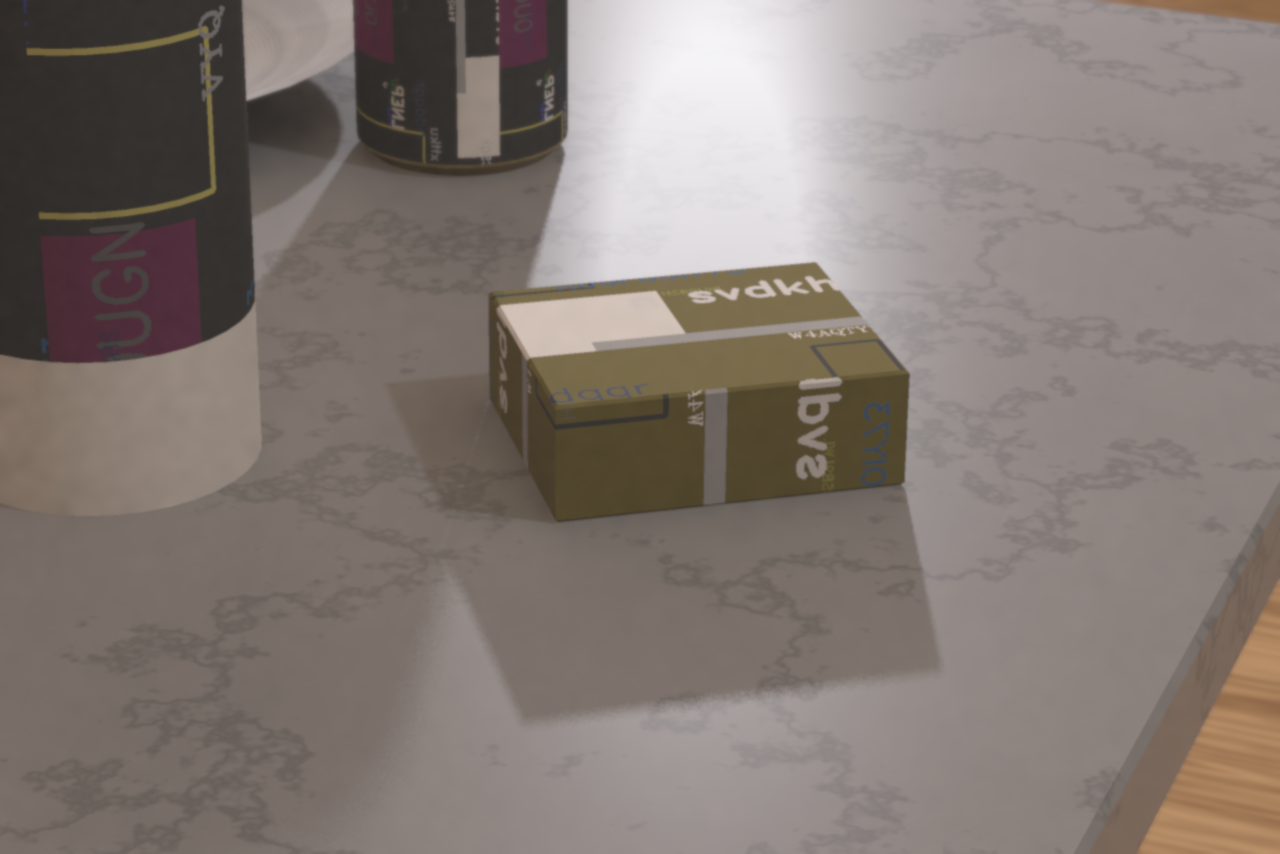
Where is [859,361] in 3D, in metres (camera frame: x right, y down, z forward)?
(0.053, -0.016, 0.781)

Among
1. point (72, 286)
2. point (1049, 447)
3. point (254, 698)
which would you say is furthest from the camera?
point (1049, 447)

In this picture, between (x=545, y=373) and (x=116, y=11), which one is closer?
(x=116, y=11)

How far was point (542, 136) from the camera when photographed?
3.240 ft

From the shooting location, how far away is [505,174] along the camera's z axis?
986 mm

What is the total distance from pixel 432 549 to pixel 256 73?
1.088 feet

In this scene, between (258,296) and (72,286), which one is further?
(258,296)

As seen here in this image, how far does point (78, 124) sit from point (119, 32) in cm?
2.3

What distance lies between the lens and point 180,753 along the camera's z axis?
26.39 inches

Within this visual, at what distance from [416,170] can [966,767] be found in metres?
0.376

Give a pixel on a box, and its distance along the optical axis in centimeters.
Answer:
(695, 390), 76.5 centimeters

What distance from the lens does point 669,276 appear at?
83.0cm

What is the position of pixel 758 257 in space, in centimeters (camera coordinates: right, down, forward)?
(3.4, -4.9, 92.6)

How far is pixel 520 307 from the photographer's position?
810 mm

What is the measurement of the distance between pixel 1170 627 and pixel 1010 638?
3.7cm

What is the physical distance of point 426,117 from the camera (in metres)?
0.973

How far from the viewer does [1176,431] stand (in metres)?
0.820

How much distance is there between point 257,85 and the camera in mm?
1025
